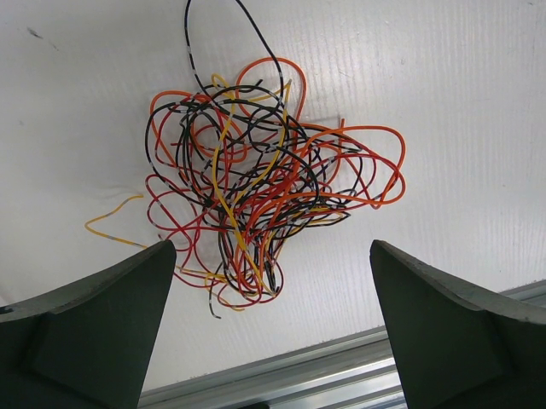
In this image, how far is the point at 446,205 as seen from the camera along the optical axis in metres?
0.253

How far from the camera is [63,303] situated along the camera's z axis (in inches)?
3.11

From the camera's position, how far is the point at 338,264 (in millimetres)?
261

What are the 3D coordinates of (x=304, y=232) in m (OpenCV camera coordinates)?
(0.021, 0.016, 0.246)

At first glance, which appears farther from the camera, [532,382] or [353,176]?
[353,176]

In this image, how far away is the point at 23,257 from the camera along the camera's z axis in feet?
0.735

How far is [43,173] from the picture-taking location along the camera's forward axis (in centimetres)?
20.5

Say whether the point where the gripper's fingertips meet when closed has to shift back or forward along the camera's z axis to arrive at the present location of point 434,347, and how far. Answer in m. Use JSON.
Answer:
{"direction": "back", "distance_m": 0.059}

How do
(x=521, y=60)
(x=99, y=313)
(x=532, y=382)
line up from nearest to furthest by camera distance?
1. (x=532, y=382)
2. (x=99, y=313)
3. (x=521, y=60)

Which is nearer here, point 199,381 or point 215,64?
point 215,64

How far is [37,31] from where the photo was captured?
17.7 centimetres

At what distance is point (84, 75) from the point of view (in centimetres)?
18.8

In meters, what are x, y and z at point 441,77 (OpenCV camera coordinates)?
(0.108, -0.086, 0.215)

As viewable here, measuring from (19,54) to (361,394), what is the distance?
372 millimetres

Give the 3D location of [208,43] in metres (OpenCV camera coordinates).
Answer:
(-0.038, -0.096, 0.191)

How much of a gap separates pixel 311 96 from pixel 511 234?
0.203 m

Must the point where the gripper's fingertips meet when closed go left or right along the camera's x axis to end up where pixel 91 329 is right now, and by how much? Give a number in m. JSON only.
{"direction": "left", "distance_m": 0.044}

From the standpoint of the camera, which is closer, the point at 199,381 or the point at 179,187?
the point at 179,187

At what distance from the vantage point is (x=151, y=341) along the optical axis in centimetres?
12.2

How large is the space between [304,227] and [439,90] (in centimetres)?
12.9

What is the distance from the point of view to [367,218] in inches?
9.76

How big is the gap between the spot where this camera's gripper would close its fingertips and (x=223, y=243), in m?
0.093

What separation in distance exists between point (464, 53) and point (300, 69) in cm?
10.7

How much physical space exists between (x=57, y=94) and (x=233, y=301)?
180 millimetres

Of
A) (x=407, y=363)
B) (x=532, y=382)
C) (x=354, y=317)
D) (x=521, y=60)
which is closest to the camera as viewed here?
(x=532, y=382)

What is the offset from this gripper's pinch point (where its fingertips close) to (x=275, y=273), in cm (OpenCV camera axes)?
(0.2, 3.1, 10.5)

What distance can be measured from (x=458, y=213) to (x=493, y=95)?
3.41 inches
